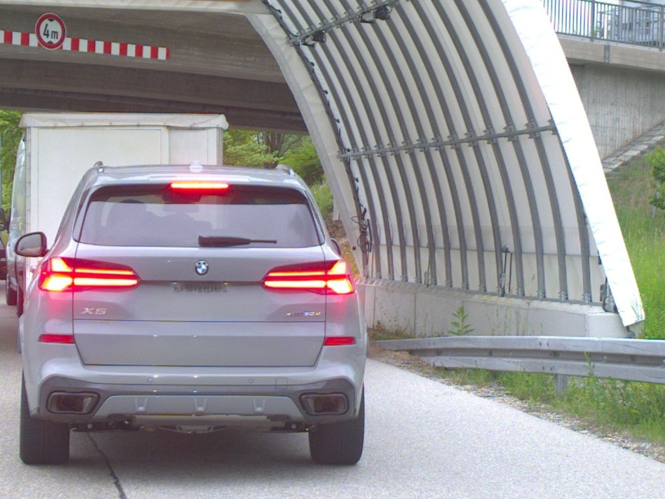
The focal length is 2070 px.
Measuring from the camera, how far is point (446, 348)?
21.0 meters

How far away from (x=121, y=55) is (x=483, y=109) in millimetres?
20768

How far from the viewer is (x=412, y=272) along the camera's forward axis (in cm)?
2848

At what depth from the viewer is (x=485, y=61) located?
74.3 ft

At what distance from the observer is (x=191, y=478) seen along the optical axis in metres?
11.7

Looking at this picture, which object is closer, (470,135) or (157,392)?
(157,392)

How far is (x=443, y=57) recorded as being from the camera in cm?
2398

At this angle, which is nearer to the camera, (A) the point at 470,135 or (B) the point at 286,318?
(B) the point at 286,318

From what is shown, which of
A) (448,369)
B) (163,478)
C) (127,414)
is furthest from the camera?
(448,369)

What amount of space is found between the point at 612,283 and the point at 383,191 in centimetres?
845

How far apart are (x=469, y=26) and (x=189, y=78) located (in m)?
28.3

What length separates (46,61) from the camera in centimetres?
4780

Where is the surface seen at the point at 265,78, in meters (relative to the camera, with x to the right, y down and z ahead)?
(-1.52, -3.84, 46.67)

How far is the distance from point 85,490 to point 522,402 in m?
6.51

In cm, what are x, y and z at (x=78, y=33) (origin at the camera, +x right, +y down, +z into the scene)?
(-520, -440, 4230)

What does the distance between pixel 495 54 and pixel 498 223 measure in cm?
260

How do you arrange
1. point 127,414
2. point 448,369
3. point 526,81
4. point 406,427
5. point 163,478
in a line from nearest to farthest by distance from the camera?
point 127,414 < point 163,478 < point 406,427 < point 448,369 < point 526,81

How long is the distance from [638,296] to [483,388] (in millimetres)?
2448

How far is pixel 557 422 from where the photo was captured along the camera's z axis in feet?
49.4

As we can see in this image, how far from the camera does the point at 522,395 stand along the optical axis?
17.4 meters

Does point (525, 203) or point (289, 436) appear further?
point (525, 203)

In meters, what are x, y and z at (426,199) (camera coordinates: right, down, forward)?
(1.23, -0.65, 26.99)

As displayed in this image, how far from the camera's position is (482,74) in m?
23.0
